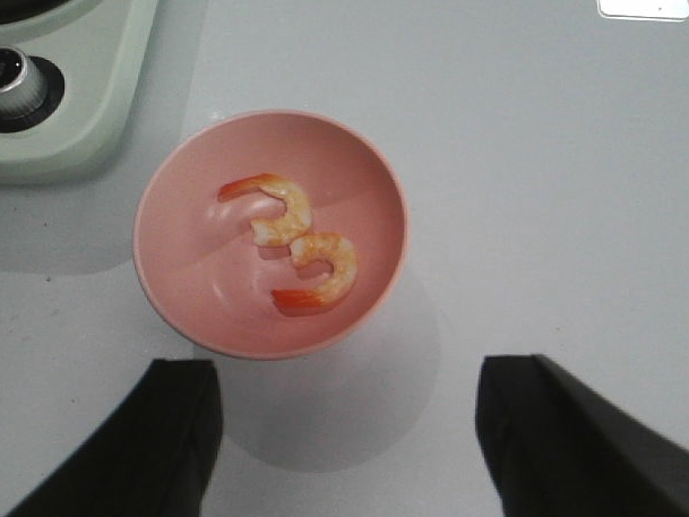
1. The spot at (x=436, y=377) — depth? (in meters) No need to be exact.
The scene depth at the spot at (x=436, y=377) is 0.30 metres.
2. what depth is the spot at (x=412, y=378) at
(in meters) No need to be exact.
The camera sees the spot at (x=412, y=378) at a depth of 0.30 metres.
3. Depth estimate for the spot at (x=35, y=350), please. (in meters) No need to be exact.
From the lens, the spot at (x=35, y=350) is about 0.31 metres away.
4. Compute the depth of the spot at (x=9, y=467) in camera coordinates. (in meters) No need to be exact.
The z-distance from the camera to the spot at (x=9, y=467) is 0.29 metres.
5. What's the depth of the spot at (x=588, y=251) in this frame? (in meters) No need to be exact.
The scene depth at the spot at (x=588, y=251) is 0.33 metres.
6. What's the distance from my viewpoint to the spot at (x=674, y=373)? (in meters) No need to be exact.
The spot at (x=674, y=373) lies at roughly 0.31 metres from the camera.
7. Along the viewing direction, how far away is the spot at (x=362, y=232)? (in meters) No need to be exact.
Looking through the camera, the spot at (x=362, y=232) is about 0.31 metres away.
